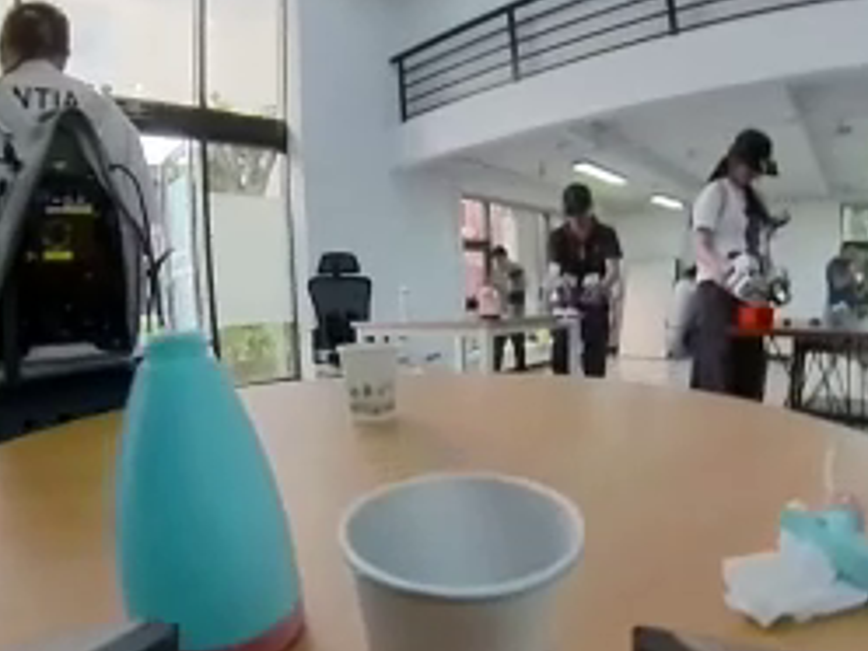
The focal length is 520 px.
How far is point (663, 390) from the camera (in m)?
0.715
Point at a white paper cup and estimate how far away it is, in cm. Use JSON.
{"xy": [460, 635], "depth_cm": 12.0}
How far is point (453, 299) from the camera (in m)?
6.051
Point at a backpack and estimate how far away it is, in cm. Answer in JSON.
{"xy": [36, 253], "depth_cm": 82.3}
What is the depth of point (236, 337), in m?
4.813
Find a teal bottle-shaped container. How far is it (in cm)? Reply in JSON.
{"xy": [204, 509], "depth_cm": 19.4}
